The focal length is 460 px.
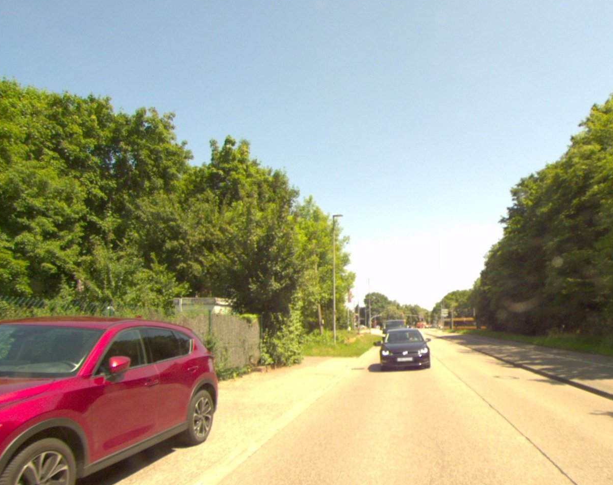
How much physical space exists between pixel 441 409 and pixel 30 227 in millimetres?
19987

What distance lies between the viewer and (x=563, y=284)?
2812cm

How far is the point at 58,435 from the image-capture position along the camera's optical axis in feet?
12.8

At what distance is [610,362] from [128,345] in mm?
17716

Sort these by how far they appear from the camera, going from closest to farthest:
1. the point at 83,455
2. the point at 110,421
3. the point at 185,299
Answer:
the point at 83,455 < the point at 110,421 < the point at 185,299

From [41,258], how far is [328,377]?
15.5 meters

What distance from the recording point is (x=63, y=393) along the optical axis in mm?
4221

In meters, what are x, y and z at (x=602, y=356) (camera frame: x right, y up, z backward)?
(13.11, -4.82, -17.83)

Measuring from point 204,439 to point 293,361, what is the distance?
11.3 metres

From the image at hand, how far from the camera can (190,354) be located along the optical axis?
6451 mm

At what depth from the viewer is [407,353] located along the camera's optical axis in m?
15.7

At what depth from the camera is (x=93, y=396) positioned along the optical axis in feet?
14.5

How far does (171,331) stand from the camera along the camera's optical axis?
10.1 meters

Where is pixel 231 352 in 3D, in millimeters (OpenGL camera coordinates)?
(-1935, -3012, -12909)

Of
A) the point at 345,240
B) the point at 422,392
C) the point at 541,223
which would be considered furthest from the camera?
the point at 541,223

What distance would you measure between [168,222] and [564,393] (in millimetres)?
19851

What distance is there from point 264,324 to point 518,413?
9466 mm

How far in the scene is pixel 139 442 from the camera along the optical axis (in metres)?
4.90

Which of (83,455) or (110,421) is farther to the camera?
(110,421)

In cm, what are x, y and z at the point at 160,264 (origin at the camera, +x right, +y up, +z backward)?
(-718, -131, -2599)

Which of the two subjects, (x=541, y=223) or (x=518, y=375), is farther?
(x=541, y=223)

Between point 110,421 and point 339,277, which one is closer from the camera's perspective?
point 110,421

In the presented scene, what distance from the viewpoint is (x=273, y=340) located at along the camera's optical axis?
15750 mm
